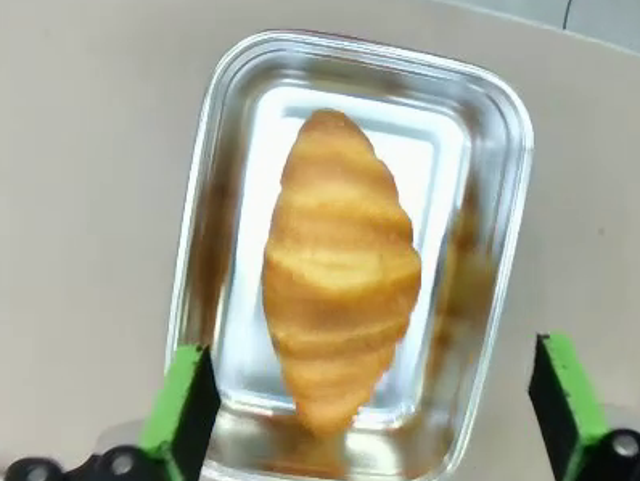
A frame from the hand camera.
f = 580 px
Question: I'd like the distance from the camera to the container at (504,143). Use centimeters. Leave out the unit.
Answer: 22.6

Question: I'd like the distance from the camera to pixel (293,84). Use centimeters. Leave out the unit.
Answer: 25.4

Question: I'd like the distance from the camera to pixel (41,18). Use centimeters. Leave out the unit.
Answer: 25.2

Question: I'd like the distance from the camera to pixel (307,301). Use centimeters. Leave out the unit.
Answer: 22.9

Question: I'd like the distance from the camera to pixel (324,266). Use centimeters. Leave out the unit.
Answer: 22.7

Question: I'd like the distance from the camera to pixel (145,263). Use centimeters. Leave out the unit.
Answer: 27.3

Question: Distance, the container at (504,143) to pixel (293,84) (centimeters)? Leave out the unit.
Answer: 9.7

